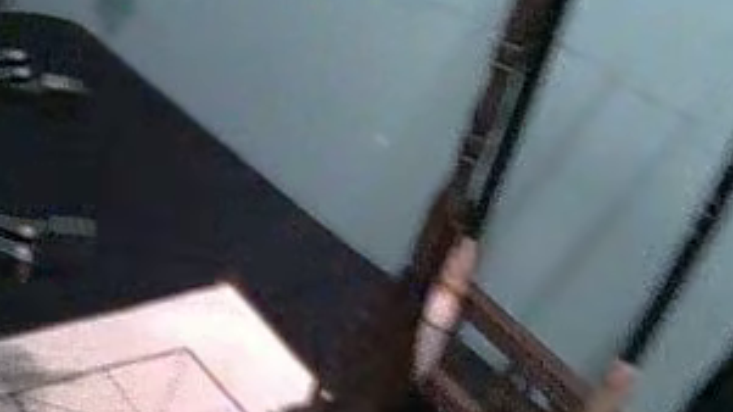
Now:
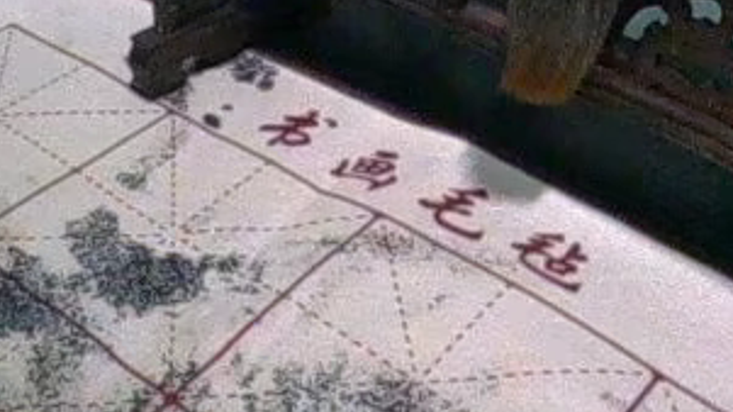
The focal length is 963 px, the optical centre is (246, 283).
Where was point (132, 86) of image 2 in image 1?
out of view
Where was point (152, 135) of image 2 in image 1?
out of view
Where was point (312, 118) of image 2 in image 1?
out of view
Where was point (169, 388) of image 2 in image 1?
out of view
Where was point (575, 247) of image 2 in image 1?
out of view
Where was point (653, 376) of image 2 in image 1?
out of view
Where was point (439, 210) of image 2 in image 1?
out of view
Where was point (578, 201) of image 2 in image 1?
out of view
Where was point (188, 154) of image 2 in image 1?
out of view
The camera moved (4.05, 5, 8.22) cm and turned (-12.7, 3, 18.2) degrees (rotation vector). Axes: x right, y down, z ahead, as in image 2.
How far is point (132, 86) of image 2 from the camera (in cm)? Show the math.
Same point in image 1: out of view, so can't triangulate
Depth ≈ 38.3 cm
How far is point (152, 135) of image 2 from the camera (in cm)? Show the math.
Same point in image 1: out of view, so can't triangulate
Depth ≈ 36.1 cm
